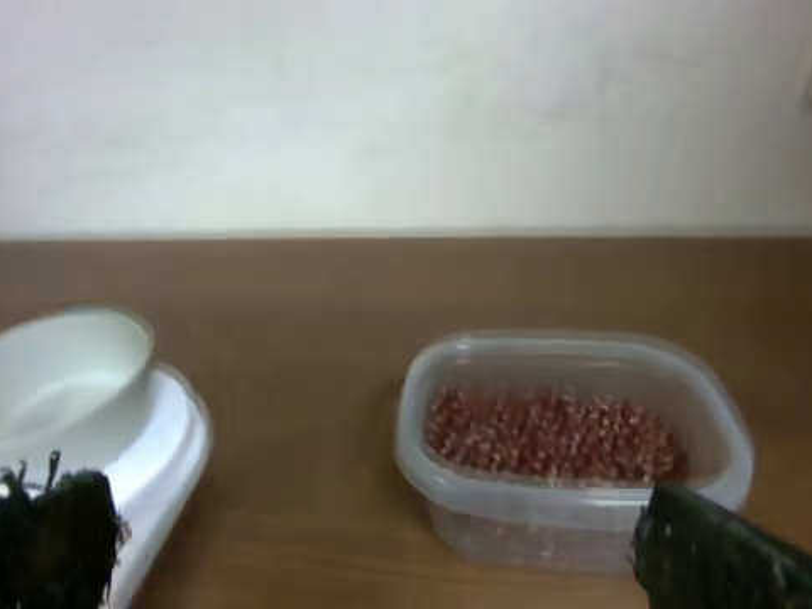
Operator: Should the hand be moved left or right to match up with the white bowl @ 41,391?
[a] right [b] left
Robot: [b] left
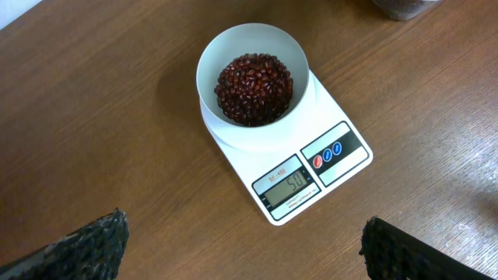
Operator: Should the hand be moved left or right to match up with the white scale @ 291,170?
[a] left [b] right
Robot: [b] right
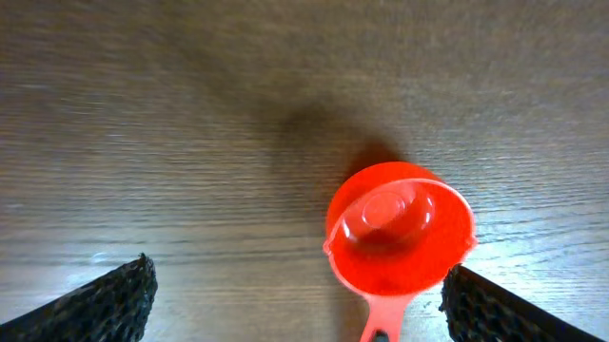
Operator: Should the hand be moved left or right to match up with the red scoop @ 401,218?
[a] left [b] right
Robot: [b] right
